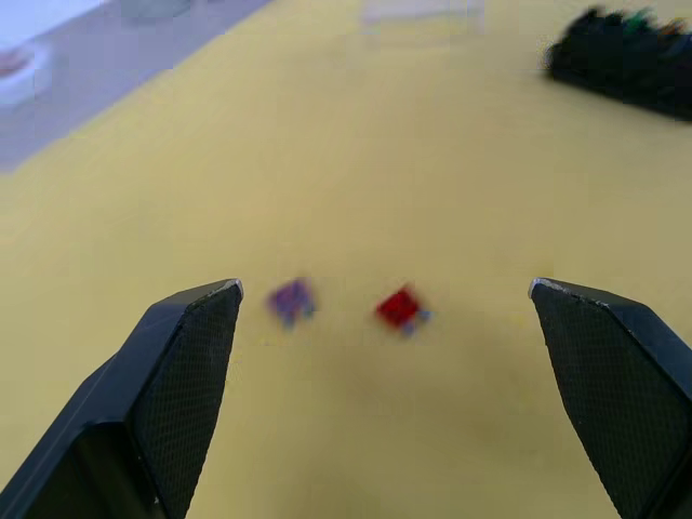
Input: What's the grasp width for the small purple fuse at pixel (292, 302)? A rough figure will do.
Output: 0.02 m
